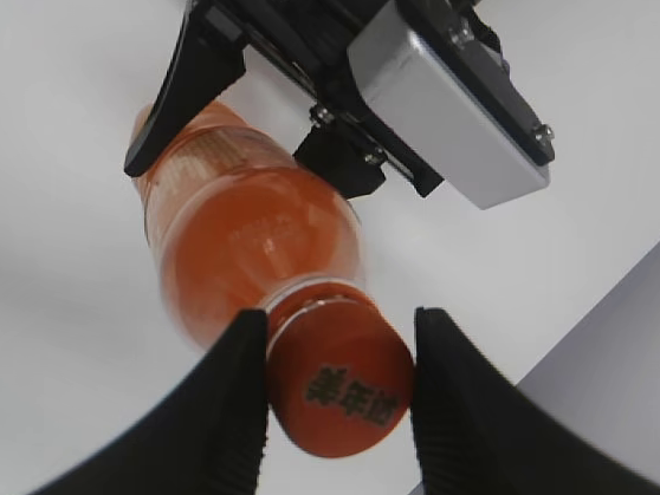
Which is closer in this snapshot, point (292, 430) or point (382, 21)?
point (292, 430)

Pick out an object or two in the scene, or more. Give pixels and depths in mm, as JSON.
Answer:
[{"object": "cap", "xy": [341, 388], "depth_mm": 109}, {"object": "bottle", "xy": [253, 246], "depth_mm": 155}]

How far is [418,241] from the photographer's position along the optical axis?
0.42 metres

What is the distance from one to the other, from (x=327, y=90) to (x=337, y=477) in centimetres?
36.3

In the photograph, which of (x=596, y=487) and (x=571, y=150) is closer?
(x=596, y=487)

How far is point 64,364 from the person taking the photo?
36.2 centimetres

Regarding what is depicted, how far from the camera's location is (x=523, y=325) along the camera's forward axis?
490mm

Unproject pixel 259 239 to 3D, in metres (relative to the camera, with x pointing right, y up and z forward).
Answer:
(-0.019, 0.002, 0.156)

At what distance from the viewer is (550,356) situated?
1.947 feet

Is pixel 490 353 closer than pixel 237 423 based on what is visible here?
No

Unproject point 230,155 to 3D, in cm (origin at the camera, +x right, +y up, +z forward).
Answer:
(-3.4, 3.1, 19.6)

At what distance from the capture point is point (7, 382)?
1.162ft

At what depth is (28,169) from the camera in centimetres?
31.1

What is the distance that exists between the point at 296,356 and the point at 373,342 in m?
0.01

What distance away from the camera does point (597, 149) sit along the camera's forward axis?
44.0cm

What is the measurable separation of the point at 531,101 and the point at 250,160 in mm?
282

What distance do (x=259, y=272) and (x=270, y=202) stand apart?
2.3cm

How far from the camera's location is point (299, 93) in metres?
0.34
